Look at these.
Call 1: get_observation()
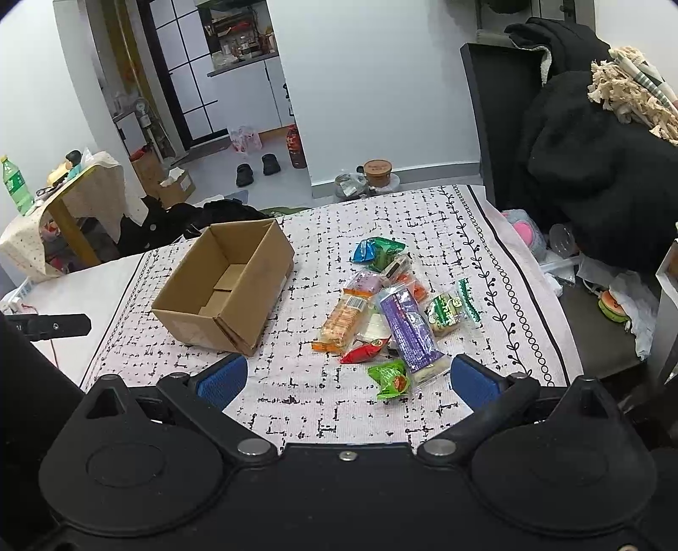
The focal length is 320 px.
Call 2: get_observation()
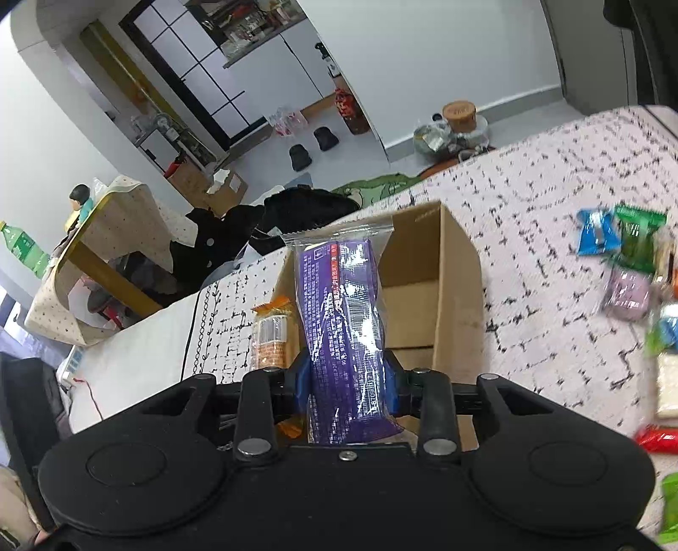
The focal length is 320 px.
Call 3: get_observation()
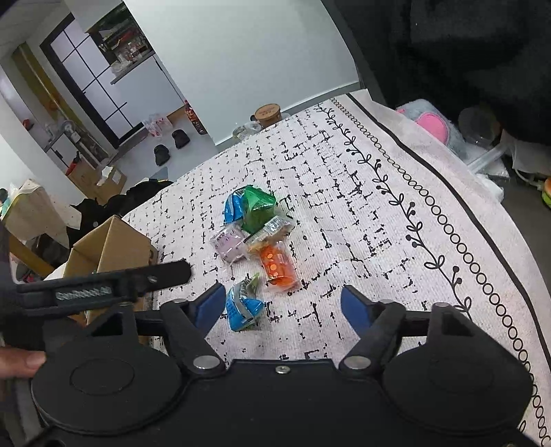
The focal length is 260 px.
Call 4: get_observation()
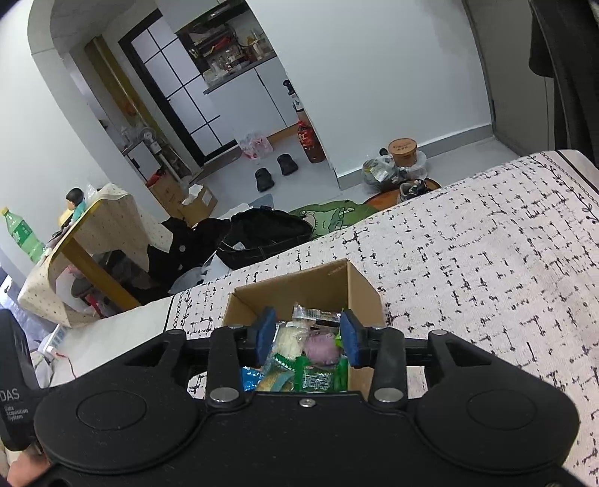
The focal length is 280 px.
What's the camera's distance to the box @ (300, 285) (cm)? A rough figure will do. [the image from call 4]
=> ~31 centimeters
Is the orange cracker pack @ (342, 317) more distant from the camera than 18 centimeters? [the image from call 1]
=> yes
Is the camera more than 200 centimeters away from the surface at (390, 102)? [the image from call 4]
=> no
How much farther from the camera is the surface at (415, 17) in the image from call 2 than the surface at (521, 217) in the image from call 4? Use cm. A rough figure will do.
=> 56 centimeters
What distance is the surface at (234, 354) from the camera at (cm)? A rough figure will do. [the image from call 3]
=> ~23 centimeters
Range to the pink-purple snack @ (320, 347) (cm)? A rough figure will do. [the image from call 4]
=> ~28 centimeters
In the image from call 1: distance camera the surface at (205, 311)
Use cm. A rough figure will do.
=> ~53 centimeters
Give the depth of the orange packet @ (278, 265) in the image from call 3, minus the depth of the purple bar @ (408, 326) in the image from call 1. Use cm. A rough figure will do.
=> -11 centimeters
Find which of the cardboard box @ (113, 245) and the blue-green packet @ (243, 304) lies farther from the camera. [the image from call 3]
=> the cardboard box
